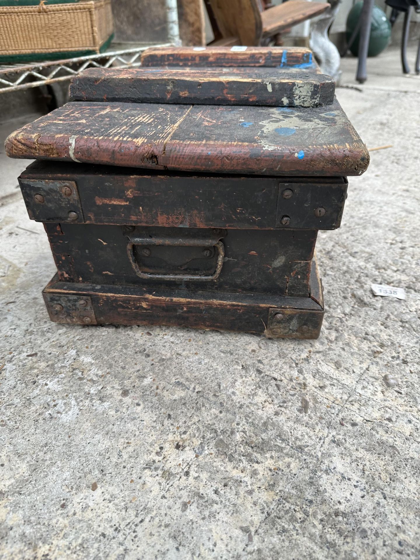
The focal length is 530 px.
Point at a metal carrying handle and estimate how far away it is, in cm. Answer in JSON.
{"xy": [175, 244], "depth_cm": 58.8}
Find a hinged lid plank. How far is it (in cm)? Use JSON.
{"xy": [196, 137], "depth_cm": 53.5}
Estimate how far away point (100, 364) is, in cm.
61.1
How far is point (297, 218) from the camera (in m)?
0.554
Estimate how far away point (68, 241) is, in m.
0.615
